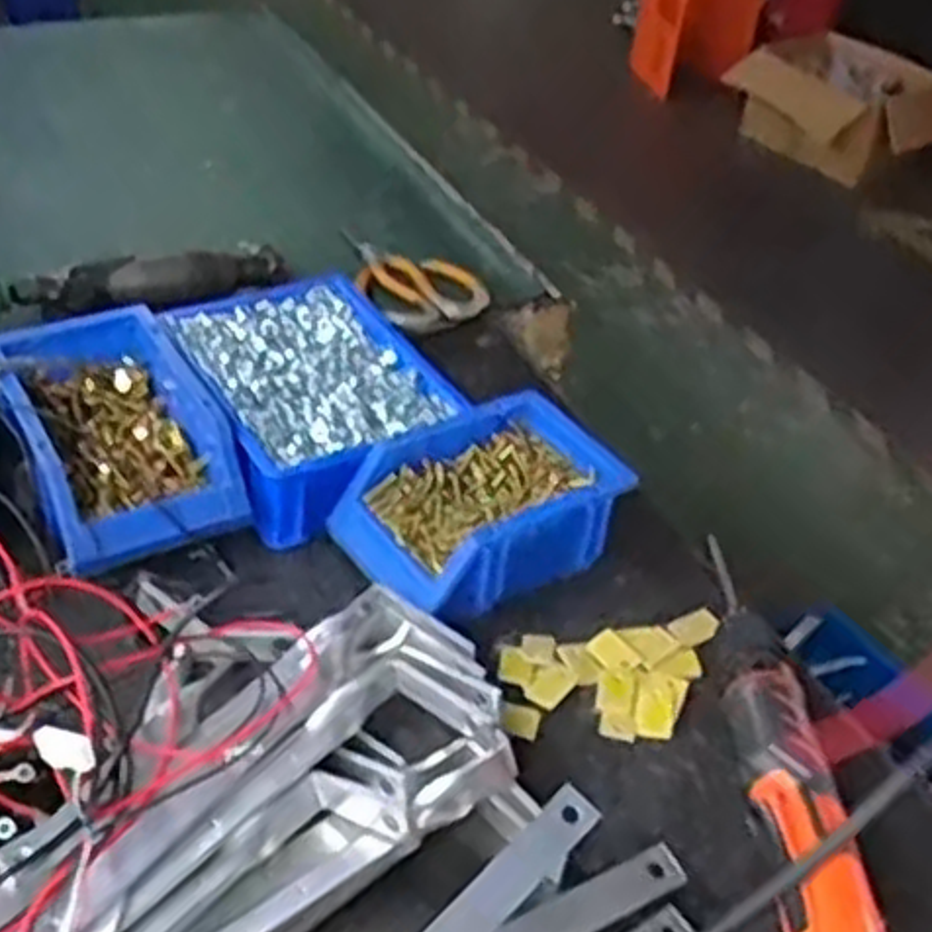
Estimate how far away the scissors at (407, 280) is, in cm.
99.2
